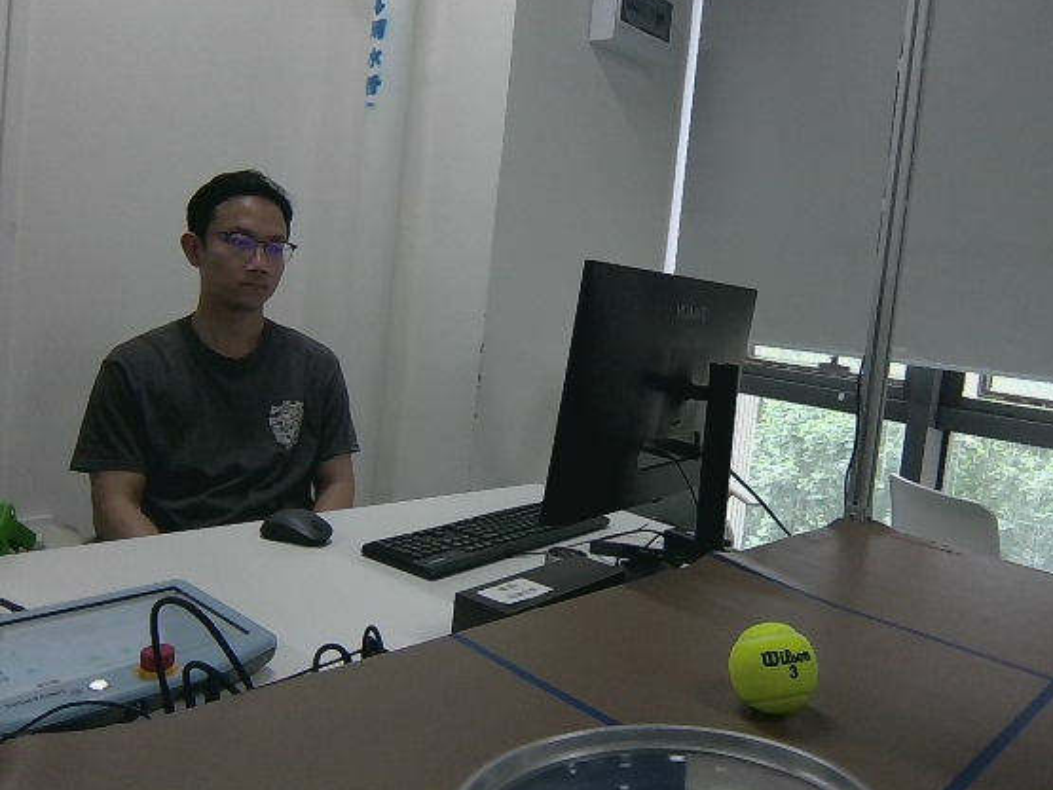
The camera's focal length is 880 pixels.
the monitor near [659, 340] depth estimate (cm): 114.8
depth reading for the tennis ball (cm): 66.7
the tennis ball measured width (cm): 6.6
